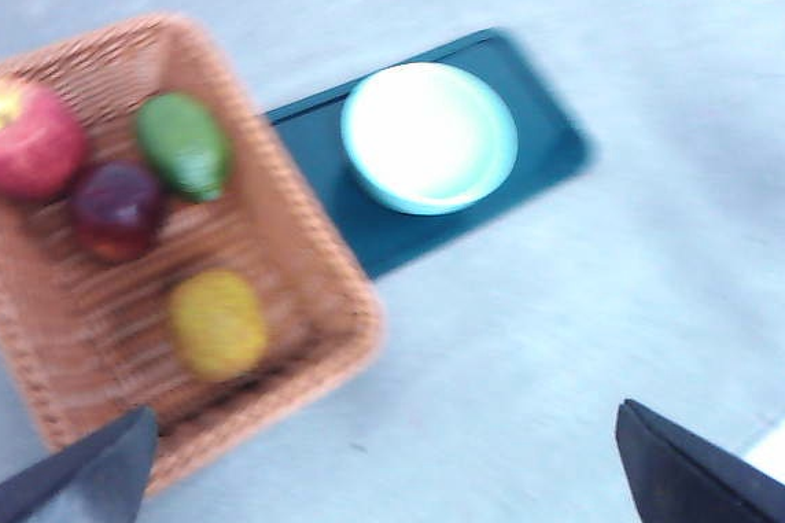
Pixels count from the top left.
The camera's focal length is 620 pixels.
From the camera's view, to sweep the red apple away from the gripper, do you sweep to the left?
Yes
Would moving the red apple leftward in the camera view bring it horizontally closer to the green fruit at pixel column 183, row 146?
No
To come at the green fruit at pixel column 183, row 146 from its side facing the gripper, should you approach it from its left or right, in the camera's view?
Right
